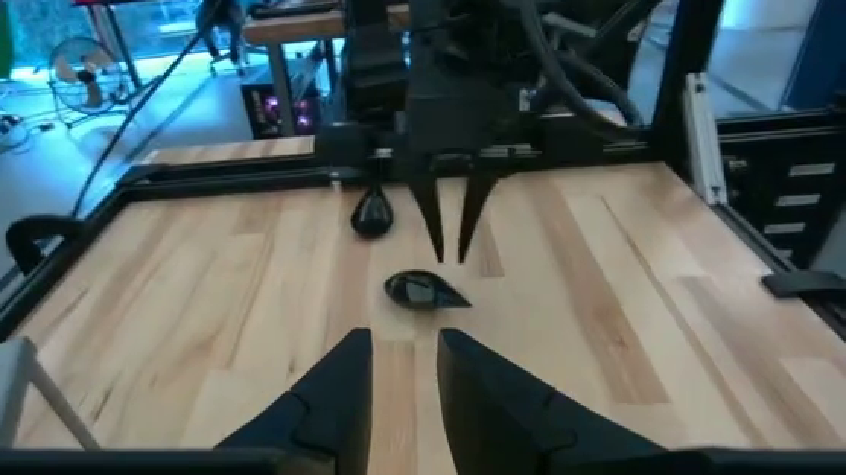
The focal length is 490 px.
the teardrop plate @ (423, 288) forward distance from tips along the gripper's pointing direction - 323 mm
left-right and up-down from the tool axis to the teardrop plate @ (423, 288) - Right 45 mm, down 116 mm
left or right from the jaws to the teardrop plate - Right
